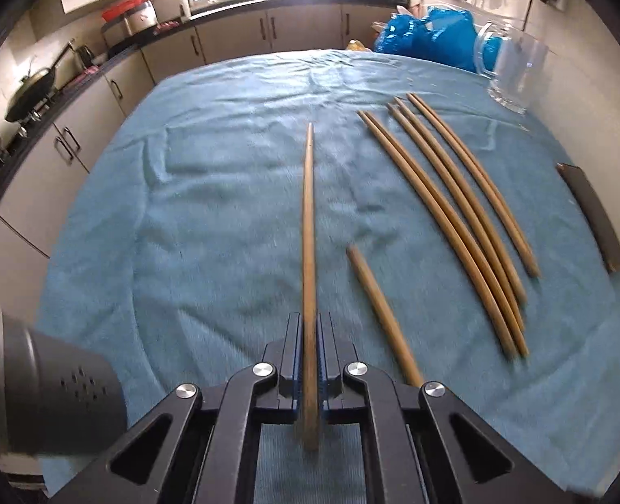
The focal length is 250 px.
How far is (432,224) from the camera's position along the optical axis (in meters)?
0.155

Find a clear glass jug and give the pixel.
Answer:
(515, 73)

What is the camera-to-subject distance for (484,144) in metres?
0.201

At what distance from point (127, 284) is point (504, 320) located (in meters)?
0.251

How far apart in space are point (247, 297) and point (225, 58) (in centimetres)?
141.8

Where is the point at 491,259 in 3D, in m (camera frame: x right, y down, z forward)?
(0.124, 0.005, 0.138)

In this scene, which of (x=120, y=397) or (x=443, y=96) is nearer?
(x=120, y=397)

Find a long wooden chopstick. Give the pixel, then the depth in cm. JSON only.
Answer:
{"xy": [309, 228], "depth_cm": 15.2}

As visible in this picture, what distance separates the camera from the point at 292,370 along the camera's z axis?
0.263 ft

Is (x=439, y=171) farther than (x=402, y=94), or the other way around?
(x=402, y=94)

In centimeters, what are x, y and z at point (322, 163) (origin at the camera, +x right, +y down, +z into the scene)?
(0.9, -6.8, 18.4)

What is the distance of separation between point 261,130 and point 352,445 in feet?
0.811

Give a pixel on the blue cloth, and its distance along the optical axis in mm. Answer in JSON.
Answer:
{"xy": [215, 211], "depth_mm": 165}

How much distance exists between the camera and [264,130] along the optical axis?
0.685 feet

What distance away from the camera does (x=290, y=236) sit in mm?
153

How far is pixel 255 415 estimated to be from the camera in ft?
0.205

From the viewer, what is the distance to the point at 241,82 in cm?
27.4

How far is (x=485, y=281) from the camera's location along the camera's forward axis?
0.132 m

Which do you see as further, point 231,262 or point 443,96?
point 443,96

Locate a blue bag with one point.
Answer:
(426, 33)

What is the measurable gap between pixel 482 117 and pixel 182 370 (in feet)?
1.301
